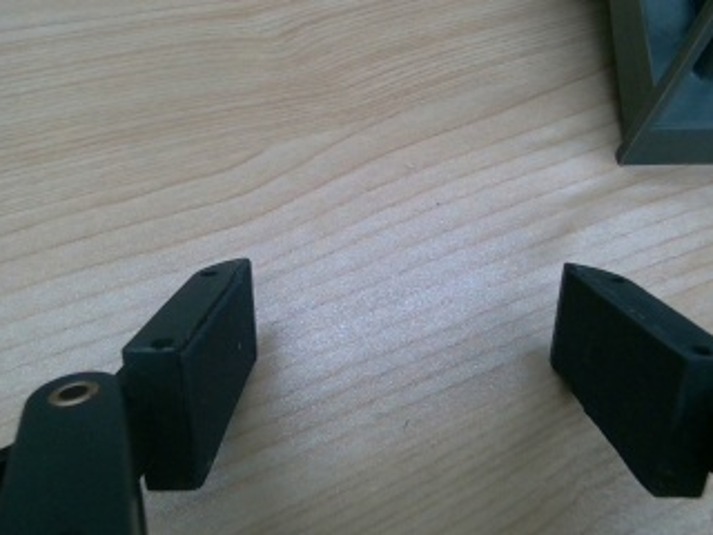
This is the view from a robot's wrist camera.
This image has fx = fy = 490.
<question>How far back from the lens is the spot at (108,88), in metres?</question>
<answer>~0.150 meters.</answer>
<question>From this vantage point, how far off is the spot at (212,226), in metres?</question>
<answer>~0.127 meters.</answer>
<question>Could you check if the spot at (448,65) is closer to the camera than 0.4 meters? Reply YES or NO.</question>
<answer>YES.</answer>
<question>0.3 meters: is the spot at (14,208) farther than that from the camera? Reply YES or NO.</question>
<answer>NO.</answer>
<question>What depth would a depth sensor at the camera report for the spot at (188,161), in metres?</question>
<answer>~0.137 meters.</answer>
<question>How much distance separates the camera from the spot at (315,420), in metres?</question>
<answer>~0.105 meters.</answer>
